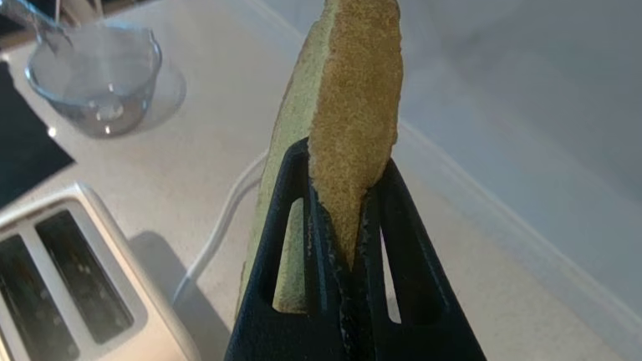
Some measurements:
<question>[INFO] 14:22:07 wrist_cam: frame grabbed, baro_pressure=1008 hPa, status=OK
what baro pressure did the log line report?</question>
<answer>1008 hPa</answer>
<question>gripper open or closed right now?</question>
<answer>It's closed on the item it's holding.</answer>
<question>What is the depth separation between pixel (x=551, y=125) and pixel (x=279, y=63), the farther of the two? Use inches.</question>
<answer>Measured from the camera, pixel (x=279, y=63) sits behind pixel (x=551, y=125) by 12.3 in.</answer>
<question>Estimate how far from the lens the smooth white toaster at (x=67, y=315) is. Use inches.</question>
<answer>The camera is separated from the smooth white toaster at (x=67, y=315) by 15.4 in.</answer>
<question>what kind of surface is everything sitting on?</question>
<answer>a pale, light-coloured countertop</answer>
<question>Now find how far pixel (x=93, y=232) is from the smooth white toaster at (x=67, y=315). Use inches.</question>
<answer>Between the smooth white toaster at (x=67, y=315) and pixel (x=93, y=232), the distance is 2.9 in.</answer>
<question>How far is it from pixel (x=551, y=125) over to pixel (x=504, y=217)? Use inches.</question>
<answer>The estimated distance from pixel (x=504, y=217) to pixel (x=551, y=125) is 5.4 in.</answer>
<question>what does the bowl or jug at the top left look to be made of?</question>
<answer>It looks like clear glass or clear plastic.</answer>
